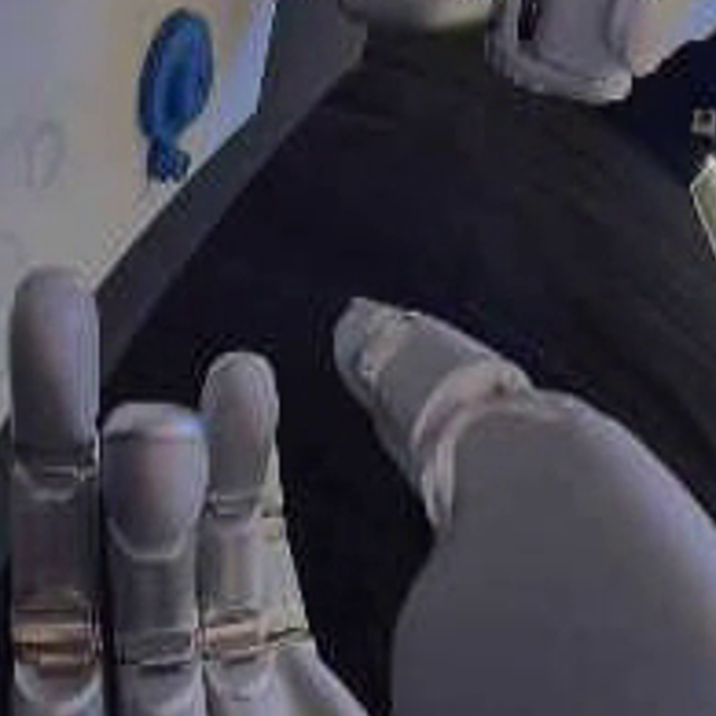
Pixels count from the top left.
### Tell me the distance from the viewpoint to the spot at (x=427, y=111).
Its depth is about 169.2 cm.

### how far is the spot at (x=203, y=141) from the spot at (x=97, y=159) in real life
About 13.3 cm, straight-line.

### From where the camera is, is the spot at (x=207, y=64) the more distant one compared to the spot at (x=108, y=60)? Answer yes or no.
Yes.

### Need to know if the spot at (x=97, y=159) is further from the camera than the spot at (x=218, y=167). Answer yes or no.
No.

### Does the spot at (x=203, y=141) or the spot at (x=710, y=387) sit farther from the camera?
That's the spot at (x=710, y=387).

